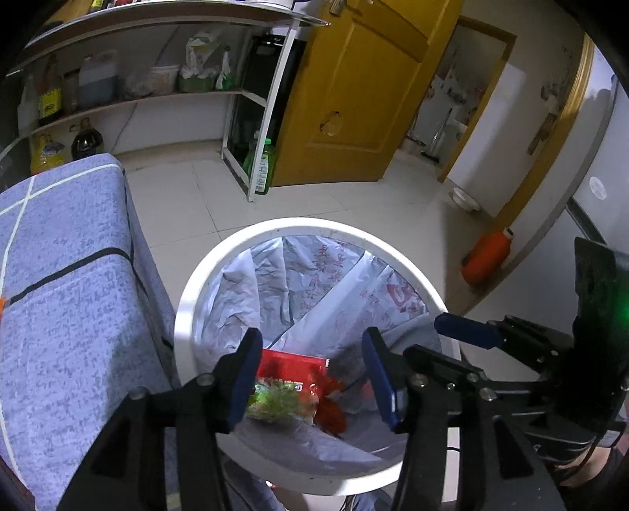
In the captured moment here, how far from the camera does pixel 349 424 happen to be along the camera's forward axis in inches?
9.63

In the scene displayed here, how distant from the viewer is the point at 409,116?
43.60 inches

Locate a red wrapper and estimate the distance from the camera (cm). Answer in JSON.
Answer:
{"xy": [291, 366], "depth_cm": 28.3}

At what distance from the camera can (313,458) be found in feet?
0.445

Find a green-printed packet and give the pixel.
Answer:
(279, 401)

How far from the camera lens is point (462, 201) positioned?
173.6cm

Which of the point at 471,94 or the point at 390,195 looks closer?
the point at 390,195

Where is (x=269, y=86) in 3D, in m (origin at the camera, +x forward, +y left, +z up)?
(0.692, 0.151, 0.676)

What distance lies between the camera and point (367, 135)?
1070mm

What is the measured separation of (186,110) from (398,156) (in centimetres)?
202.9

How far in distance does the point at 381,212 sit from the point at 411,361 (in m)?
1.136

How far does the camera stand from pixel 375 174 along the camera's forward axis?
1.376 meters

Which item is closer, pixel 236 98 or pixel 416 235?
pixel 236 98

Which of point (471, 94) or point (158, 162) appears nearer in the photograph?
point (158, 162)

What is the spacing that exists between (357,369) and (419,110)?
3.083 m

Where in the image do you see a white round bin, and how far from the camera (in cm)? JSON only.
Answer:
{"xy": [185, 315], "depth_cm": 14.2}

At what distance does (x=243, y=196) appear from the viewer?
3.029ft

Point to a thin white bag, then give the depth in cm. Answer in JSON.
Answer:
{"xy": [275, 283], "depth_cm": 26.6}

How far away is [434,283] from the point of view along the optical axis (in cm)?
92.5

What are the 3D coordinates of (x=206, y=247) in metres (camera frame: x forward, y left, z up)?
(0.706, 0.325, 0.071)

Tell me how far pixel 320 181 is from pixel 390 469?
1.200 m

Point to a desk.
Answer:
[71, 275]
